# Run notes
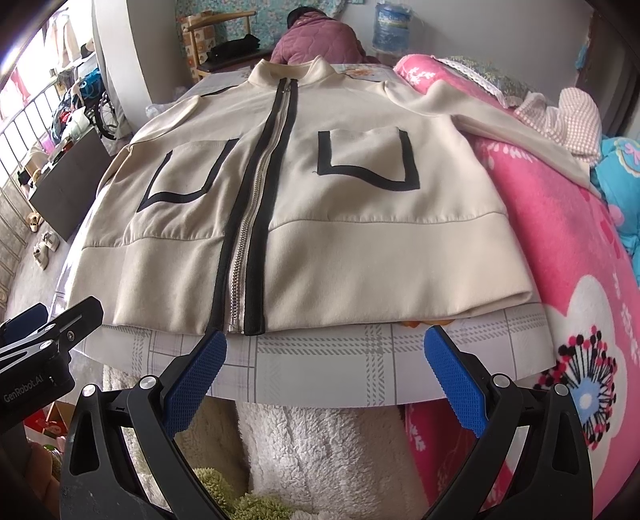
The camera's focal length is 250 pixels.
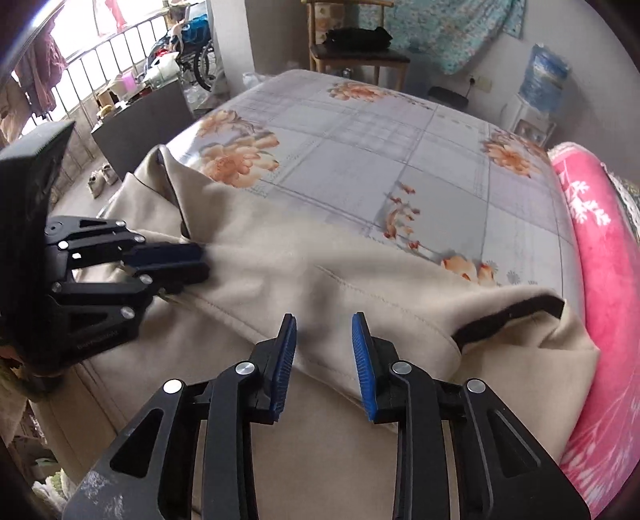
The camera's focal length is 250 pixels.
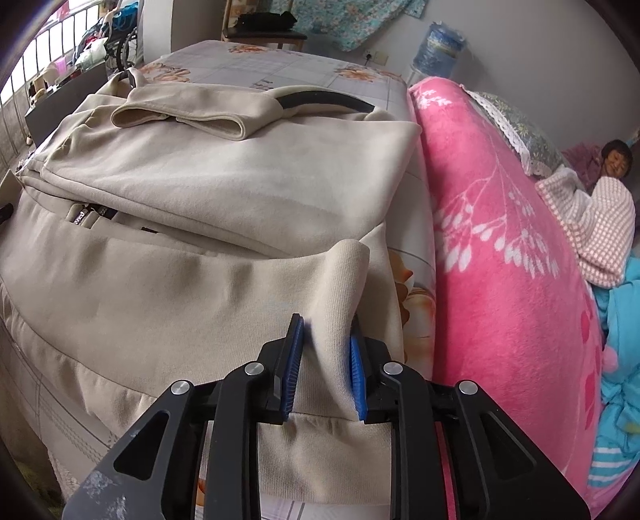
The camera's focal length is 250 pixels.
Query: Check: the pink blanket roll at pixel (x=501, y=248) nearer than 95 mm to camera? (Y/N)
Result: N
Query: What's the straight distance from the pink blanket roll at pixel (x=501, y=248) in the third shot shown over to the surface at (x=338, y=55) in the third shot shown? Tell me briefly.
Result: Around 1745 mm.
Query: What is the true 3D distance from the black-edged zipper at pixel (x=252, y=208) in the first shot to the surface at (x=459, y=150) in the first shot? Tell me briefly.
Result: Somewhere around 236 mm.
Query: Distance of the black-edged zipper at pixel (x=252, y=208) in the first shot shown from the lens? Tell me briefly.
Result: Maybe 209 mm.
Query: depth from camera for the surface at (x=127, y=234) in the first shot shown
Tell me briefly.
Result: Looks like 190 mm.
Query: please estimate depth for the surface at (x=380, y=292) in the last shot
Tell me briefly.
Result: Looks like 125 mm.
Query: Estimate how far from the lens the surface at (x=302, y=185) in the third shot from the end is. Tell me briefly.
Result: It's about 216 mm away.
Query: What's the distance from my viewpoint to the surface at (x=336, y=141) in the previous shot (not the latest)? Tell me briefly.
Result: I'd say 263 mm.
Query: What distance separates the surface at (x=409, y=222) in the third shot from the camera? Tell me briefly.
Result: It's roughly 181 mm from the lens.
